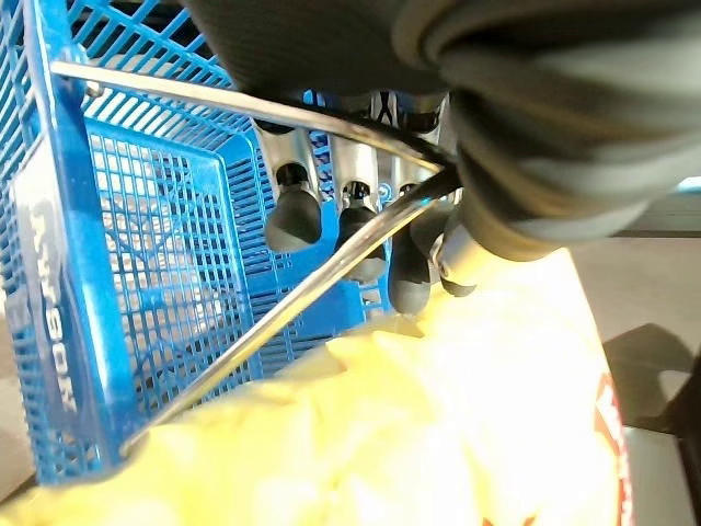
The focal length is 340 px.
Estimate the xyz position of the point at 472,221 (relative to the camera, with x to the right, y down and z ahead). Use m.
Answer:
(0.025, -0.013, 0.075)

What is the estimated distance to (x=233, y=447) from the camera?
10.9 cm

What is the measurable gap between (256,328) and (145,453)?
0.057 meters

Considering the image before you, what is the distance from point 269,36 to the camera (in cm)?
6.3

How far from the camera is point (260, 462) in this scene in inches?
4.13

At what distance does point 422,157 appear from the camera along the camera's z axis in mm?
85

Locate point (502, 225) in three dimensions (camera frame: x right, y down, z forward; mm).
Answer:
(28, -11, 67)

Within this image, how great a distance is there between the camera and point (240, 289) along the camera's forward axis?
443 mm

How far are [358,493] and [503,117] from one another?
4.00 inches

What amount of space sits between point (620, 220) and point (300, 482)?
4.06 inches

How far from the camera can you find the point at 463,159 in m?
0.065

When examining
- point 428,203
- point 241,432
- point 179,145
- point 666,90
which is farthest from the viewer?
point 179,145

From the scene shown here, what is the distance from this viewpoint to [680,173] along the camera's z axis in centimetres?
5.0

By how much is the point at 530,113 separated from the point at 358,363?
10.1 cm

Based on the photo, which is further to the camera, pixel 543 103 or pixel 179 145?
pixel 179 145

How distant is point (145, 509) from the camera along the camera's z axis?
0.323ft

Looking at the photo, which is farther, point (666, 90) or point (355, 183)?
point (355, 183)

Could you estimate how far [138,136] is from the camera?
34.8 centimetres

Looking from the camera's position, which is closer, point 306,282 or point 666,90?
point 666,90

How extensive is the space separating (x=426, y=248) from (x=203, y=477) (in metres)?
0.101

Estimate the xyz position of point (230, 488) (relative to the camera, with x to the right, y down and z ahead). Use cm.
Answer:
(-3.8, 6.1, 10.2)

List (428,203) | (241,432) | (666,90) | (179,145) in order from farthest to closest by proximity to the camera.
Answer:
(179,145), (241,432), (428,203), (666,90)

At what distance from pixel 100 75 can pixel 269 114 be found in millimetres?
73
